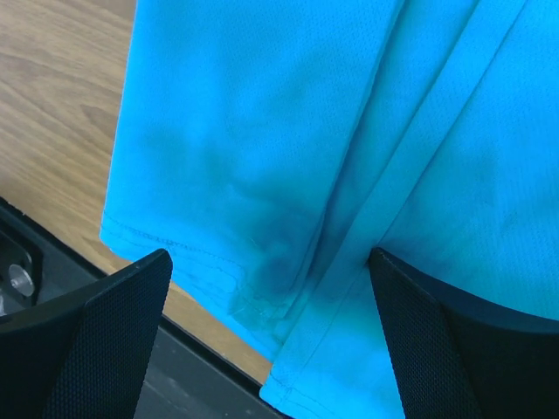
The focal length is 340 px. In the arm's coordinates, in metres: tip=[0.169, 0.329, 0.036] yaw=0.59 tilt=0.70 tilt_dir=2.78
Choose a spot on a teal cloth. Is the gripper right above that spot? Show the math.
Teal cloth: pixel (298, 135)
Going straight down, the gripper lands at: (281, 245)
Gap right in the picture ≈ 0.008 m
Gap up in the picture ≈ 0.050 m
Picture right, in the arm's axes = (cos(yaw), sin(yaw)) = (cos(0.59), sin(0.59)) = (0.831, 0.556)
Picture up, in the arm's axes = (-sin(yaw), cos(yaw)) = (-0.556, 0.831)
Move = gap right · picture right + gap up · picture up = 0.008 · (0.831, 0.556) + 0.050 · (-0.556, 0.831) = (-0.021, 0.046) m
Target = tip + move = (0.169, 0.329) + (-0.021, 0.046) = (0.148, 0.375) m
Length of the move = √((-0.021)² + 0.046²) = 0.051 m
Lined up (within 0.02 m)? 0.051 ≥ 0.02, so no
